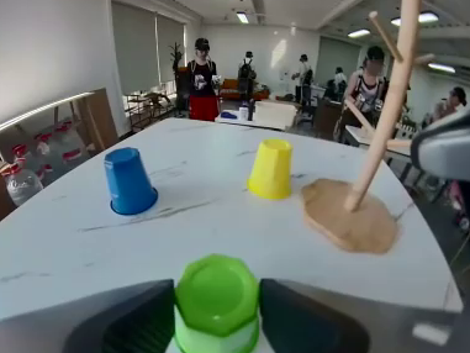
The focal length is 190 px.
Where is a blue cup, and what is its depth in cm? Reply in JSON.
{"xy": [131, 191], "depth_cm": 23.8}
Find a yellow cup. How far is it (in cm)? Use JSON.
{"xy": [268, 180], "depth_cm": 27.1}
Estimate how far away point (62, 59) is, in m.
1.713
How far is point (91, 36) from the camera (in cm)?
199.3
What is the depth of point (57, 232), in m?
0.215
